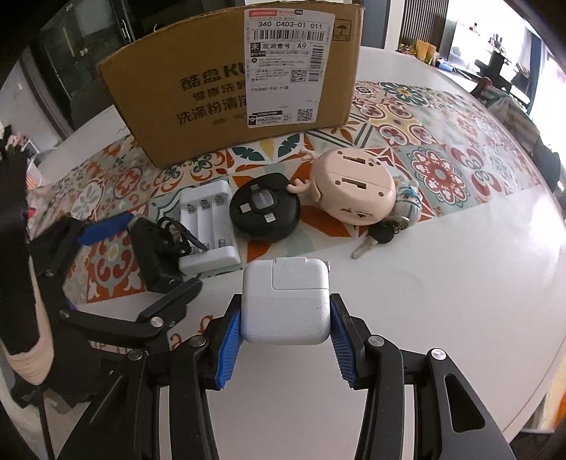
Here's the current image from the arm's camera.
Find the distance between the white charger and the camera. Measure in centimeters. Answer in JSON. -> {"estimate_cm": 10.0}
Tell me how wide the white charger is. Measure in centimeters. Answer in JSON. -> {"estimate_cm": 4.2}
